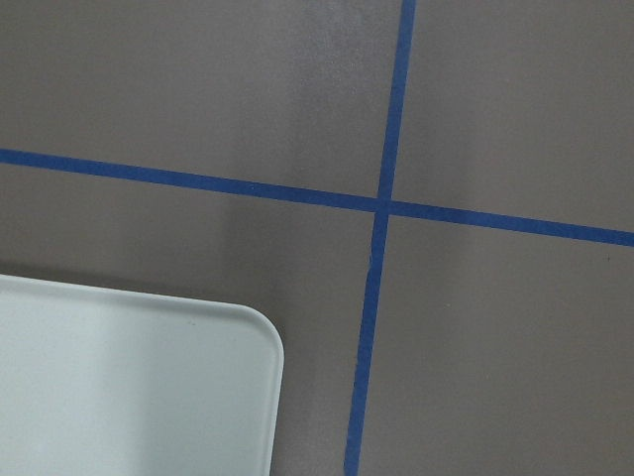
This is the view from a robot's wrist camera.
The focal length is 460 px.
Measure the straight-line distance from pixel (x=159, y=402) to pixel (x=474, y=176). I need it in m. As the crow flies, pixel (x=159, y=402) to pixel (x=474, y=176) is 0.268 metres.
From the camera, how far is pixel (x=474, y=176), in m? From the lens, pixel (x=474, y=176) is about 0.327 metres away.
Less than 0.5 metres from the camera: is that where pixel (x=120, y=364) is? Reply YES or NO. YES
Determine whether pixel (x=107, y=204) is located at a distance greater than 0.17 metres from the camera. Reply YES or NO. YES
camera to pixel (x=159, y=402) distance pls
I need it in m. In this image, the depth of pixel (x=159, y=402) is roughly 0.308 metres.
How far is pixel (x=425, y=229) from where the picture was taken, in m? In camera coordinates, pixel (x=425, y=229) has a depth of 0.323 metres.
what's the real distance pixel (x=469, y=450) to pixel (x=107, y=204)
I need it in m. In the real scene, pixel (x=469, y=450) and pixel (x=107, y=204) are separated by 0.302 metres, point to point.
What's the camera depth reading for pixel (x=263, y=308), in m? The distance from the camera to pixel (x=263, y=308) is 0.317 metres.
